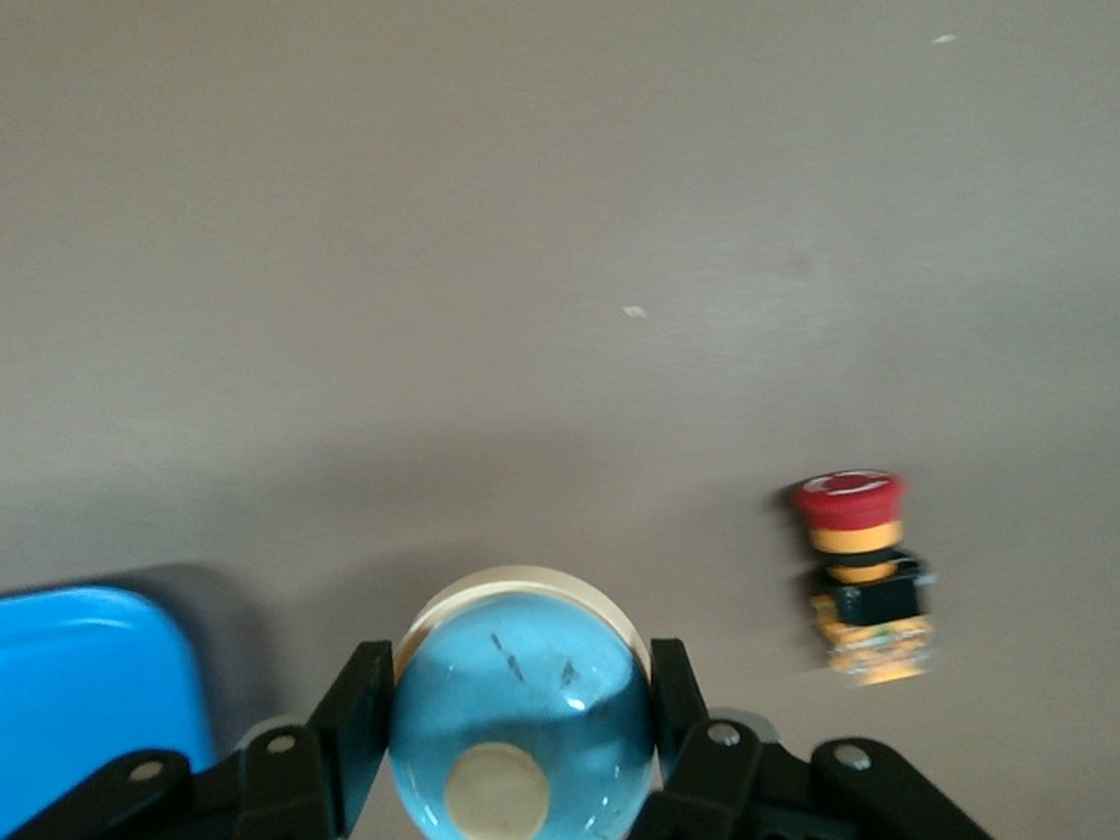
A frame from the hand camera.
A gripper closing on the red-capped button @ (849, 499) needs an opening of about 3.8 cm.
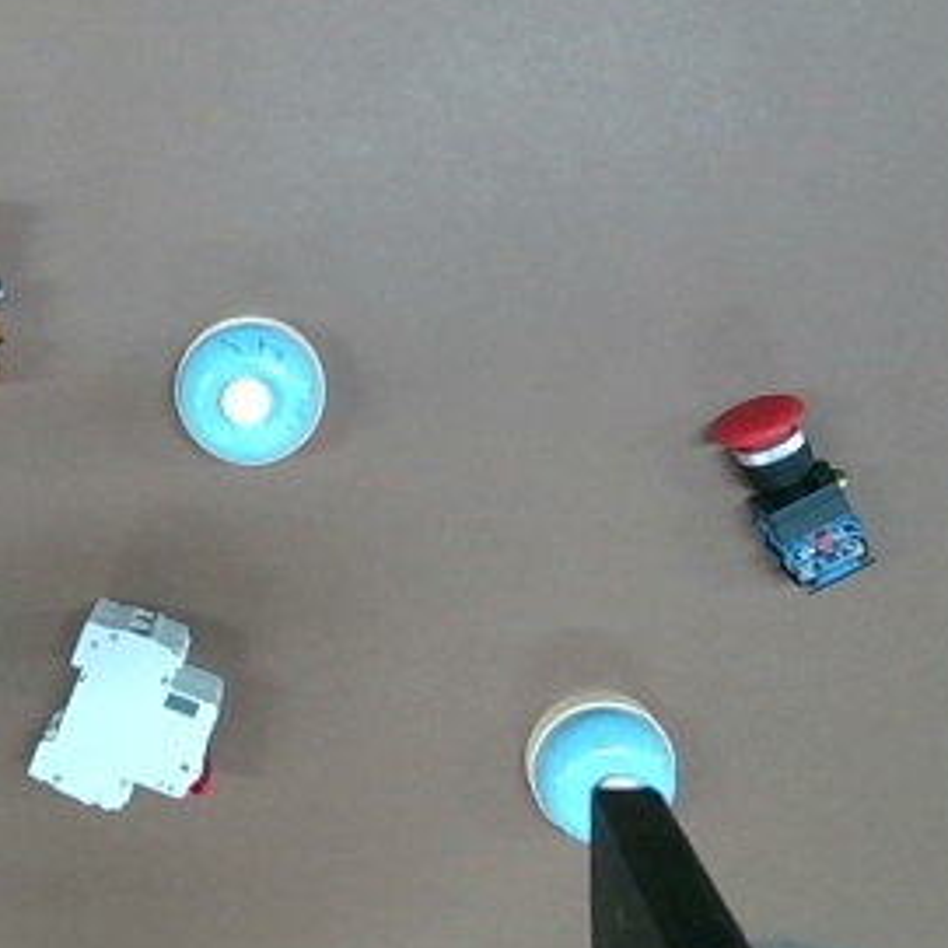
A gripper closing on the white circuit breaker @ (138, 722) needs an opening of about 6.1 cm.
